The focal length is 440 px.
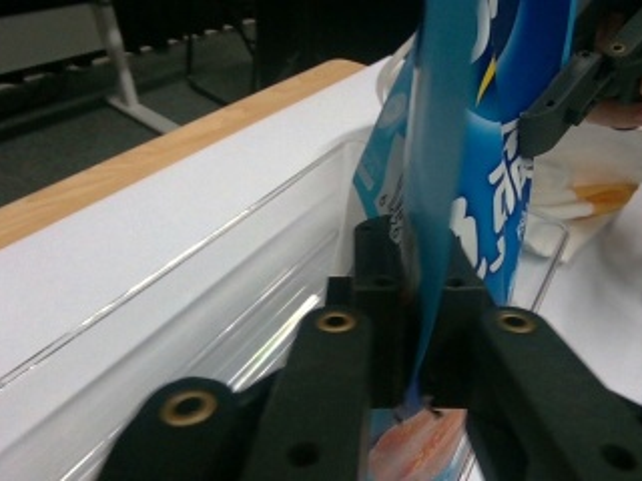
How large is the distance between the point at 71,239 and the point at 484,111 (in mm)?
325

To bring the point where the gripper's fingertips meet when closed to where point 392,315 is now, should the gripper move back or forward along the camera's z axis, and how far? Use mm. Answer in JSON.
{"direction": "back", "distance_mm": 34}

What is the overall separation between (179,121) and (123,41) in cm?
73.9

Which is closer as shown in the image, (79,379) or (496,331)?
(496,331)

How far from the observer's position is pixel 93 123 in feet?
5.644

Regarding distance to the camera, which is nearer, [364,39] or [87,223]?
[87,223]

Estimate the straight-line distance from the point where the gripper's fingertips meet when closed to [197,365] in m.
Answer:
0.186

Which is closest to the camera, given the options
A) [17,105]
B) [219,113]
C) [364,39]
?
[219,113]

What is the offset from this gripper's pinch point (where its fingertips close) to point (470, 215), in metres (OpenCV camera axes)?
(0.023, -0.015, 0.008)

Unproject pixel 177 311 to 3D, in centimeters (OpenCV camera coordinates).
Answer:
(-9.2, 4.6, 29.1)

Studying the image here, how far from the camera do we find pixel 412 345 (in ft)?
0.263

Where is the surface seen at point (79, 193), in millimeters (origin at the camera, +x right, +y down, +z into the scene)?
(-214, -42, 408)

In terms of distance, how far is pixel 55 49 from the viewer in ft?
4.985

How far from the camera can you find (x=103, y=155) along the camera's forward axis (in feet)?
5.139

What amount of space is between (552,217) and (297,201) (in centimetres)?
20.6

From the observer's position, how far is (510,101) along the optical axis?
15.0cm

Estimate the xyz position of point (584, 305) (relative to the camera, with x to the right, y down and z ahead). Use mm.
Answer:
(190, 47, 296)

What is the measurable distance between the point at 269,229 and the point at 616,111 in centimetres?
24.7

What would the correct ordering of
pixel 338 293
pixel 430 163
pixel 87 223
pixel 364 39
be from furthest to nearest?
pixel 364 39 > pixel 87 223 > pixel 338 293 > pixel 430 163

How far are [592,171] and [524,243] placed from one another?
0.073 m

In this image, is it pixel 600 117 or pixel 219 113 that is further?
pixel 219 113

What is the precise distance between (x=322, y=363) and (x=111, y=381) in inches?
9.08

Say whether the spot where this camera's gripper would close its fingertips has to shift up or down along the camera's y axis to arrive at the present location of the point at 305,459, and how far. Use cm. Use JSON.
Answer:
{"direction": "down", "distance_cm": 1.8}

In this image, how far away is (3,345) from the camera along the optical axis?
0.269 m

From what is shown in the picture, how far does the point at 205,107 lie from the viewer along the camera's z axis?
6.027 ft

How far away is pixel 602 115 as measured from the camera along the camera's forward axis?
219 mm

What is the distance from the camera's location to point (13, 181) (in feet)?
4.740
